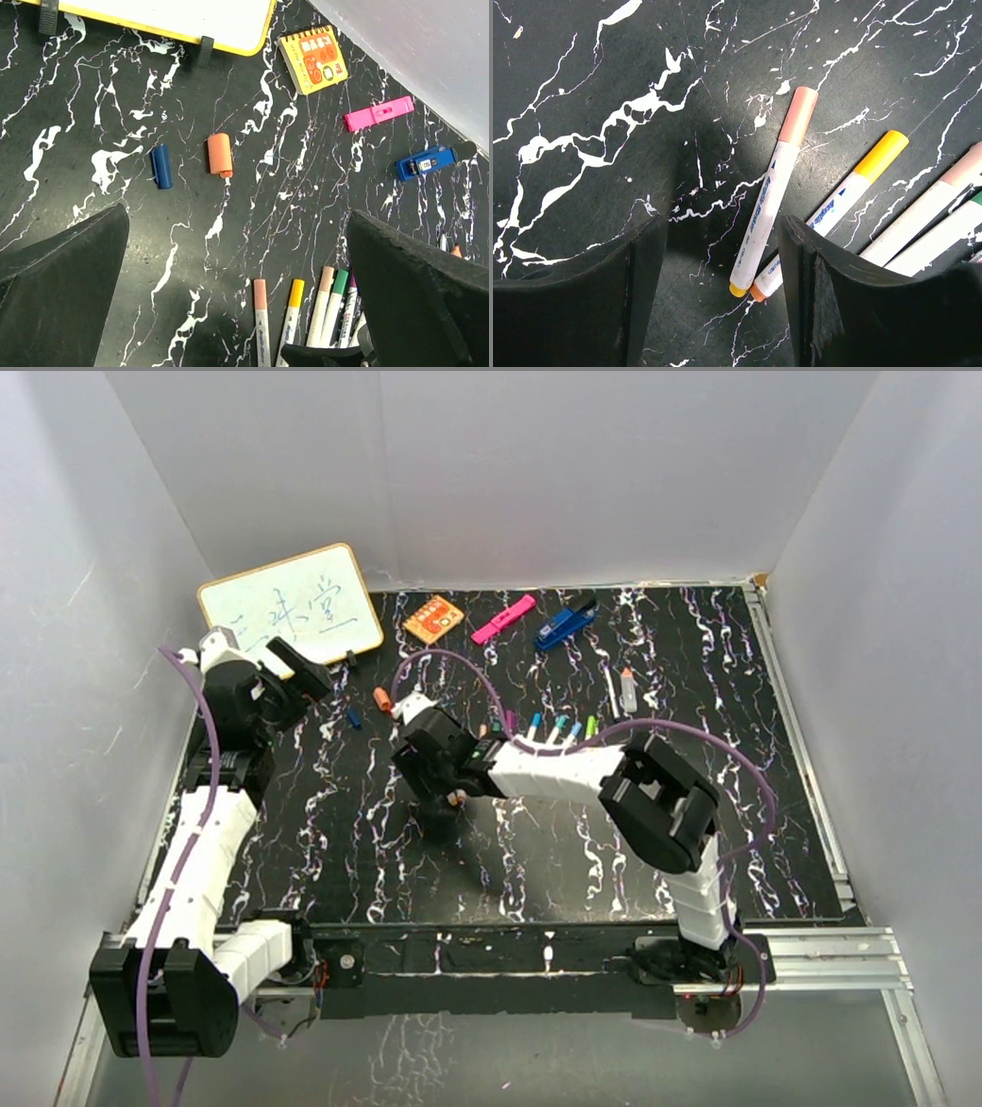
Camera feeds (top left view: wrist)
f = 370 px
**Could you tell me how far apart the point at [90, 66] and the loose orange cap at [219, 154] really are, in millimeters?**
147

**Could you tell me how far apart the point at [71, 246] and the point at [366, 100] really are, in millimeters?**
532

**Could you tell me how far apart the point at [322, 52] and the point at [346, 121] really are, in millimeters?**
101

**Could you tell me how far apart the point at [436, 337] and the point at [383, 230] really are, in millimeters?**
38

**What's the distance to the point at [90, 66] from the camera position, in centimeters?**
33.5

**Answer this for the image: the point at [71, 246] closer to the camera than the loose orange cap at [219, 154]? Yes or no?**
Yes

